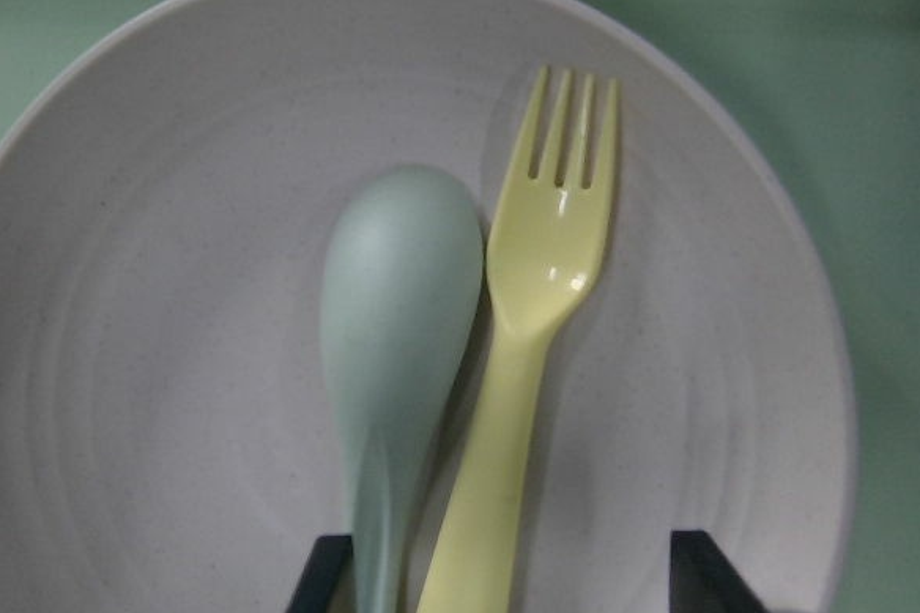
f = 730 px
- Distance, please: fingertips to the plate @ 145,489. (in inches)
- 3.6 inches
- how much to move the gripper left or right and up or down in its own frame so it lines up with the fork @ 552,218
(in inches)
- 0.4 inches to the right and 3.0 inches up
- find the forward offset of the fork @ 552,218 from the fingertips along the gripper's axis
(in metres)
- 0.011 metres
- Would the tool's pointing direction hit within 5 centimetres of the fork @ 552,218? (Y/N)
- N
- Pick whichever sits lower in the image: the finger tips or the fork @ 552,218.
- the finger tips
